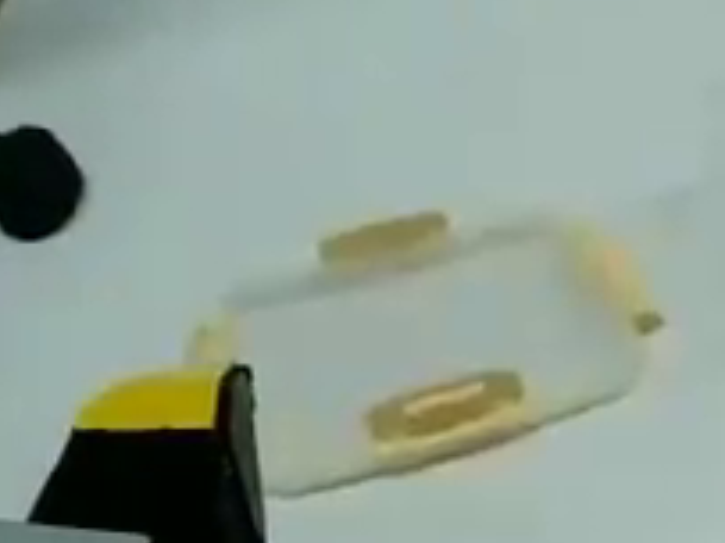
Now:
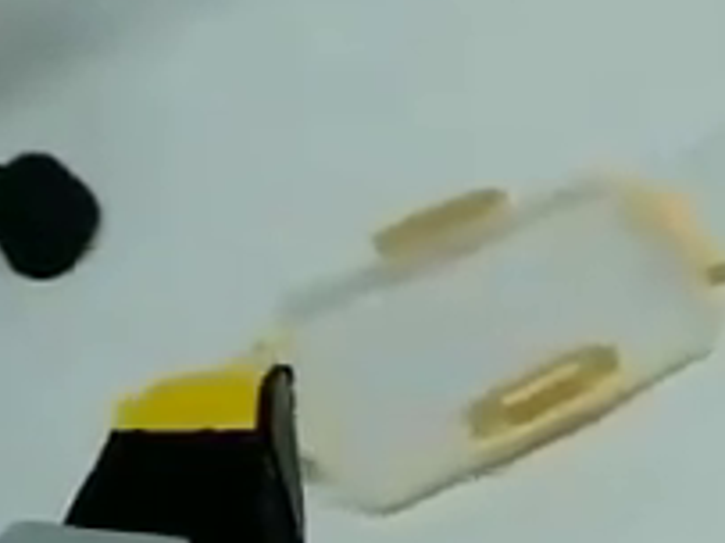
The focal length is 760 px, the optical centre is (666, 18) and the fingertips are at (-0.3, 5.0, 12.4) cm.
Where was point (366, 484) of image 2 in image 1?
[277, 471]
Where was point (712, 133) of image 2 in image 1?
[670, 188]
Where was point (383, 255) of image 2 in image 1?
[326, 262]
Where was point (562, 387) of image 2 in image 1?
[462, 405]
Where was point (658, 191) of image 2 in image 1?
[604, 238]
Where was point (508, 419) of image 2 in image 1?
[410, 428]
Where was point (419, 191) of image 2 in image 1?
[376, 206]
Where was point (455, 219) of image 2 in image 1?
[399, 238]
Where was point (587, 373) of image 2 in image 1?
[489, 396]
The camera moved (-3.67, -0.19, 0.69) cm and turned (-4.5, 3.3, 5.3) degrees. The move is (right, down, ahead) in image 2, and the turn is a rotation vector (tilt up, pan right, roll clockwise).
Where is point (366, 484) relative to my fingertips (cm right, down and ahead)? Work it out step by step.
Same point in image 1: (277, 471)
Lens distortion: too large to triangulate
Depth ~ 22.5 cm
Right of the camera ~ -11.0 cm
Down from the camera ~ 17.1 cm
From the fingertips = (right, down, depth) - fingertips = (-11.0, 17.1, 22.5) - (-0.3, 5.0, 12.4) = (-10.7, 12.1, 10.1) cm
If I closed now, would that point be between the fingertips? no
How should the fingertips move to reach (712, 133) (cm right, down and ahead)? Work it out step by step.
Same point in image 1: (670, 188)
Lens distortion: small
Without the rotation = (670, 188) rotated by (4.5, -3.3, -5.3) degrees = (639, 127)
Disparity in x = 639 - 712 = -73 px
Pixels from centre = 639 - 666 = -27 px
Depth = (focal length * move right - pixels from centre * move ahead) / disparity = (760 * (-3.67) - (-27) * 0.69) / (-73) = (-2789.2 - (-18.63)) / (-73) = -2770.57 / (-73) = 38.0 cm
Right of the camera = (x - centre x) * depth / focal length = (712 - 666) * 38.0 / 760 = 2.3 cm
Down from the camera = (y - centre y) * depth / focal length = (133 - 18) * 38.0 / 760 = 5.8 cm
From the fingertips = (right, down, depth) - fingertips = (2.3, 5.8, 38.0) - (-0.3, 5.0, 12.4) = (2.6, 0.8, 25.6) cm
If I closed now, would that point be between the fingertips? no
